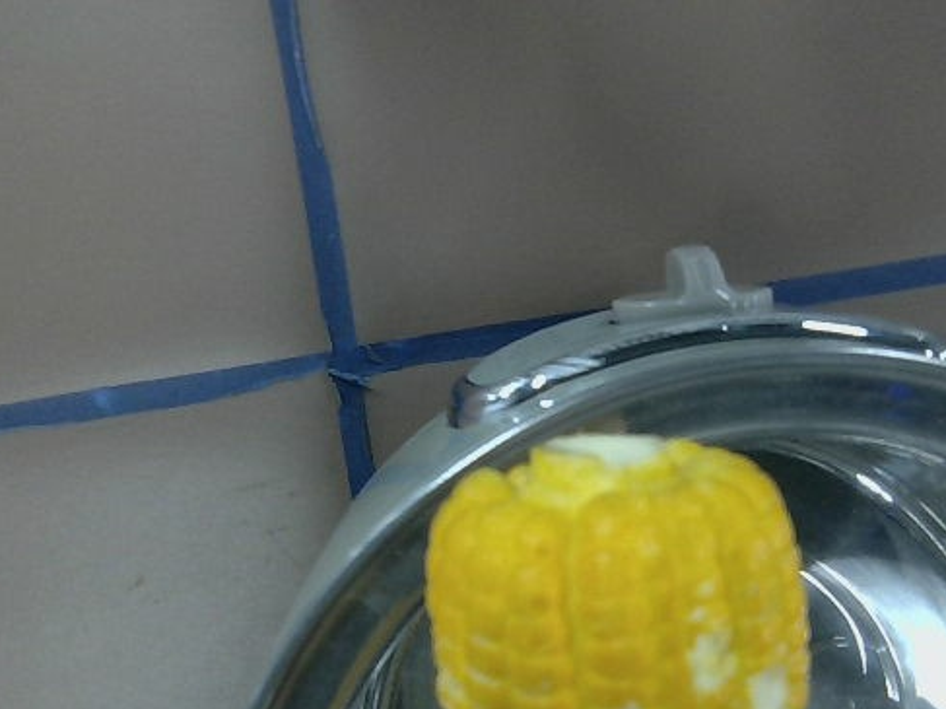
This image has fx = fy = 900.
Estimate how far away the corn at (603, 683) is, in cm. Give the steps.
True size ≈ 4.7 cm
Edges: (438, 683), (807, 683)
Apparent size = 807 − 438 = 369 px
Distance = focal length × true size ÷ apparent size = 900 × 4.7 ÷ 369 = 11.5 cm
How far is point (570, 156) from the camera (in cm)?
29.2
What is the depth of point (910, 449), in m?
0.198
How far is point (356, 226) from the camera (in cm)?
28.9
